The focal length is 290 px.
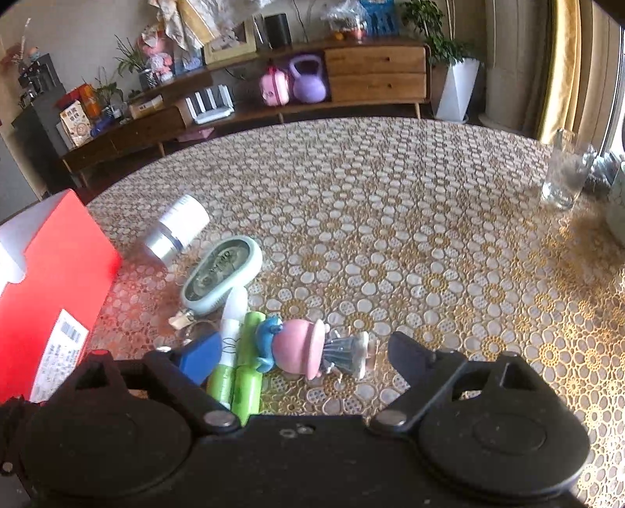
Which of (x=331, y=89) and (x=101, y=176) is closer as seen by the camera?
(x=331, y=89)

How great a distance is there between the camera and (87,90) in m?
1.38

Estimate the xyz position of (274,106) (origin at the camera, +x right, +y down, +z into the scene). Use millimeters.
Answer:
(-178, -863, 1400)

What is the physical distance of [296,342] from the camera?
0.529 ft

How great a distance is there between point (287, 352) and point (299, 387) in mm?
30

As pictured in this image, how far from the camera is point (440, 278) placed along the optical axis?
206 millimetres

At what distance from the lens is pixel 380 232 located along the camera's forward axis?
246 millimetres

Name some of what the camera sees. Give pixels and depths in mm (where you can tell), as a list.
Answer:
- white bottle (178,231): 251 mm
- lace-patterned table (390,218)
- tape dispenser (222,279): 222 mm
- pink figurine (308,347): 160 mm
- green tube (245,375): 166 mm

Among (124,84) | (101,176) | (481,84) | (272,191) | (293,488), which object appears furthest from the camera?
(101,176)

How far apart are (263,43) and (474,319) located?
1760mm

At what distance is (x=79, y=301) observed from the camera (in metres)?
0.21

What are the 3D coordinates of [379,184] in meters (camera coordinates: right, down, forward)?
(0.075, -0.086, 0.289)

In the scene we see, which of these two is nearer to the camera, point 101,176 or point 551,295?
point 551,295

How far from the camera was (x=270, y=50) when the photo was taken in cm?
126.7

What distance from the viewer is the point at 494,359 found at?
0.517 ft

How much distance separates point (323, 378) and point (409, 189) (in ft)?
0.67

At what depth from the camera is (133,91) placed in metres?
1.44

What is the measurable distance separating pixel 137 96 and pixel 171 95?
22.5cm
